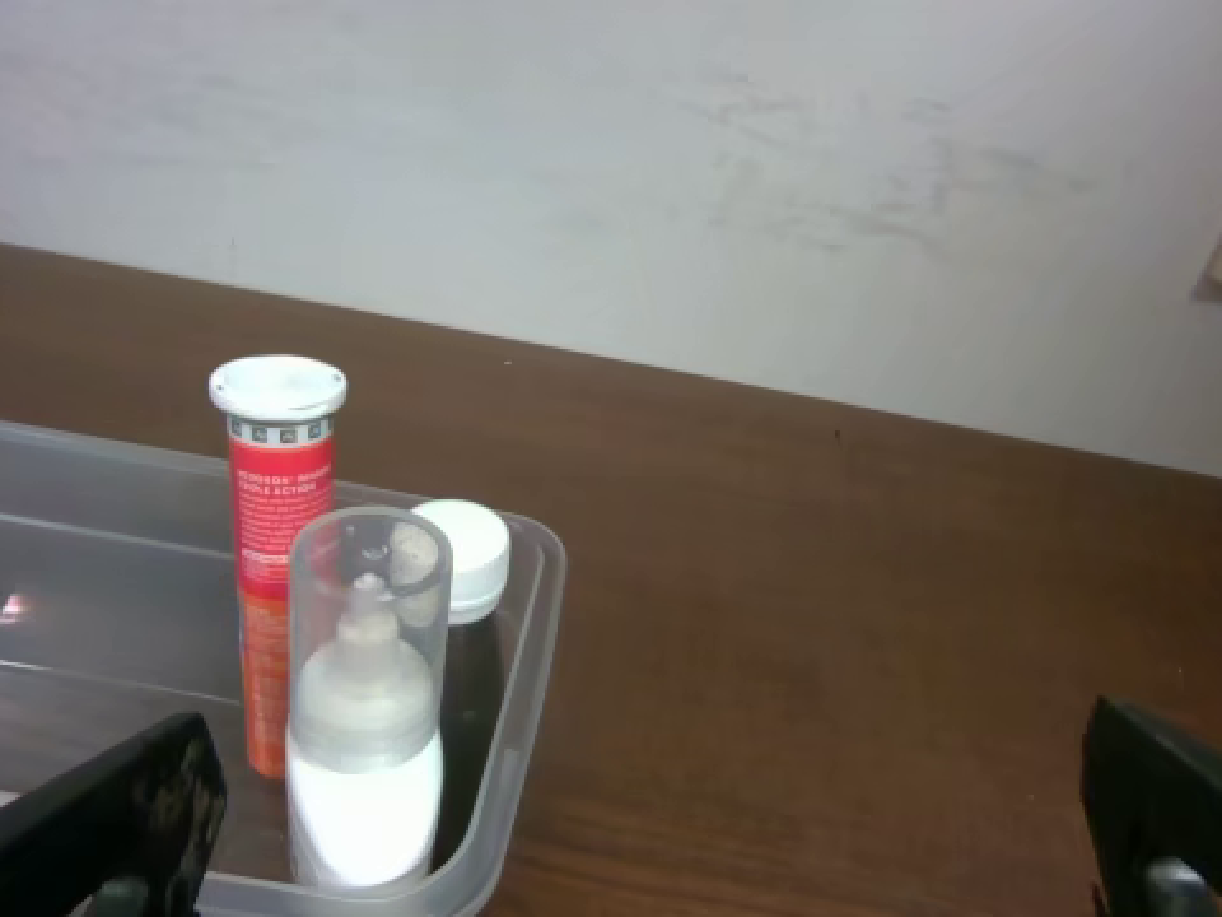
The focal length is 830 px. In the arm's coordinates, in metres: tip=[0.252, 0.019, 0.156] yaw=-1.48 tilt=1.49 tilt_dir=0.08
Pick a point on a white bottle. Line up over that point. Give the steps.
White bottle: at (362, 734)
Spot straight below the gripper: below the image
Error right in the image ≈ -0.041 m
Error up in the image ≈ 0.046 m
Image right, in the arm's axes = (cos(yaw), sin(yaw)) = (cos(-1.48), sin(-1.48)) = (0.091, -0.996)
Image up, in the arm's axes = (-sin(yaw), cos(yaw)) = (0.996, 0.091)
Move = error right × image right + error up × image up = -0.041 × (0.091, -0.996) + 0.046 × (0.996, 0.091) = (0.042, 0.045) m
Target = tip + move = (0.252, 0.019) + (0.042, 0.045) = (0.294, 0.064) m
Length of the move = √(0.042² + 0.045²) = 0.062 m
Lined up already (within 0.02 m)? 0.062 ≥ 0.02, so no
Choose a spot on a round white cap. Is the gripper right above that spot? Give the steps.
Round white cap: at (266, 390)
Spot straight below the gripper: below the image
Error right in the image ≈ -0.089 m
Error up in the image ≈ 0.129 m
Image right, in the arm's axes = (cos(yaw), sin(yaw)) = (cos(-1.48), sin(-1.48)) = (0.091, -0.996)
Image up, in the arm's axes = (-sin(yaw), cos(yaw)) = (0.996, 0.091)
Move = error right × image right + error up × image up = -0.089 × (0.091, -0.996) + 0.129 × (0.996, 0.091) = (0.120, 0.100) m
Target = tip + move = (0.252, 0.019) + (0.120, 0.100) = (0.372, 0.119) m
Length of the move = √(0.120² + 0.100²) = 0.156 m
Lined up (within 0.02 m)? 0.156 ≥ 0.02, so no
